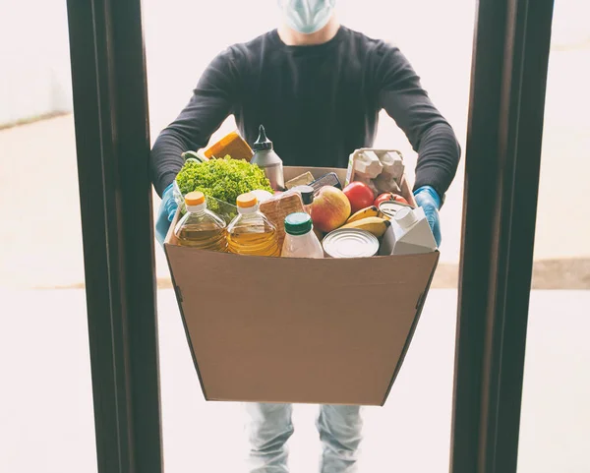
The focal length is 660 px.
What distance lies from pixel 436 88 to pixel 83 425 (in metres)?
1.11

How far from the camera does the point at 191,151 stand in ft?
4.00

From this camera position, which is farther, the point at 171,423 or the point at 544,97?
the point at 171,423

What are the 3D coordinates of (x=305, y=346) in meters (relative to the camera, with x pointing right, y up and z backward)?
(0.02, -0.18, -1.05)

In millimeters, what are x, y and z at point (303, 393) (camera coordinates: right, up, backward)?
(14, -264, -1107)

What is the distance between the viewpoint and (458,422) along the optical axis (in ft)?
4.51

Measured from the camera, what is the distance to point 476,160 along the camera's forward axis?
1233mm

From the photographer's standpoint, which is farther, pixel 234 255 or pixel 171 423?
pixel 171 423

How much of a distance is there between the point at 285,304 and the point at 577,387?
86 cm

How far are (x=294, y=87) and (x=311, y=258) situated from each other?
55 centimetres

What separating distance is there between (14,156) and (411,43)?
86 cm

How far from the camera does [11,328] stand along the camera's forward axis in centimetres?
151

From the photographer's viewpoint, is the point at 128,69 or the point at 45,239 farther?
the point at 45,239

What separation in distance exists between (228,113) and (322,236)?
15.5 inches

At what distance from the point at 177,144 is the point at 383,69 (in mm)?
439

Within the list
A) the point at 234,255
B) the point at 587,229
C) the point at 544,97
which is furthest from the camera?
the point at 587,229

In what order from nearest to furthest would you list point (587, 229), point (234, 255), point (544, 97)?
point (234, 255)
point (544, 97)
point (587, 229)

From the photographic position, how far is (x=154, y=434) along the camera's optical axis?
54.8 inches

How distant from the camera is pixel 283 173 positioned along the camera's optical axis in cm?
128

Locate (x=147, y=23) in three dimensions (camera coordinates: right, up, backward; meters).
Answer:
(-0.28, 0.40, -1.24)

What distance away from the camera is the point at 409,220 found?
973 millimetres

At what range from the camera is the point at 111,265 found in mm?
1281

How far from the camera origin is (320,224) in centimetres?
110
